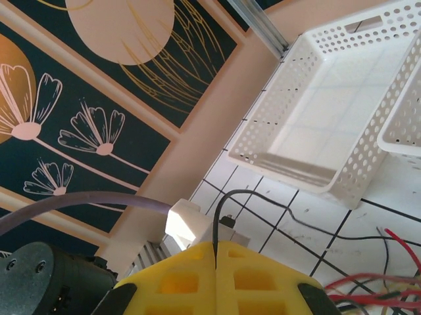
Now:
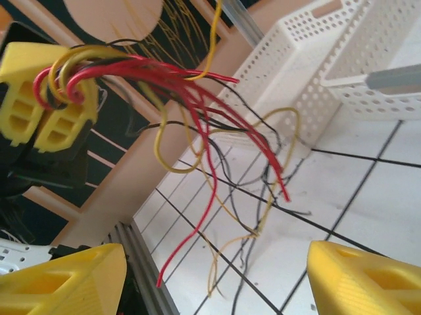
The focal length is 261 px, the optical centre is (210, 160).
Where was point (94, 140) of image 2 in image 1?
[115, 166]
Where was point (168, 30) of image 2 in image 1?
[182, 42]
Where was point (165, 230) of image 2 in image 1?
hidden
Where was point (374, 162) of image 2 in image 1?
out of view
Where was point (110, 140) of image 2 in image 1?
[132, 164]
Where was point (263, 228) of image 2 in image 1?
hidden
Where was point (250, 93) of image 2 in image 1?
[278, 115]
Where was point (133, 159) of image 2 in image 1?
[156, 180]
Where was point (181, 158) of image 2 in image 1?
[205, 177]
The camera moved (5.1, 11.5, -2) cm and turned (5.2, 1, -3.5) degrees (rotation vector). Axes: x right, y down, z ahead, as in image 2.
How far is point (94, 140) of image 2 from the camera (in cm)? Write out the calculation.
Same point in image 1: (115, 166)
Lens distortion: small
Without the rotation = (115, 166) rotated by (-5.2, -1, 3.5) degrees = (108, 184)
Disparity in y = 184 - 140 = 44 px
Pixels from centre = 184 - 160 = 24 px
Depth = (focal length * move down - pixels from centre * move ahead) / disparity = (261 * 11.5 - 24 * (-2)) / 44 = (3001.5 - (-48)) / 44 = 3049.5 / 44 = 69.3 cm
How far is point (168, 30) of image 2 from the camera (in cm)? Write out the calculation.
Same point in image 1: (182, 42)
Lens distortion: small
Without the rotation = (182, 42) rotated by (-5.2, -1, 3.5) degrees = (185, 68)
Disparity in y = 68 - 30 = 38 px
Pixels from centre = 68 - 160 = -92 px
Depth = (focal length * move down - pixels from centre * move ahead) / disparity = (261 * 11.5 - (-92) * (-2)) / 38 = (3001.5 - 184) / 38 = 2817.5 / 38 = 74.1 cm
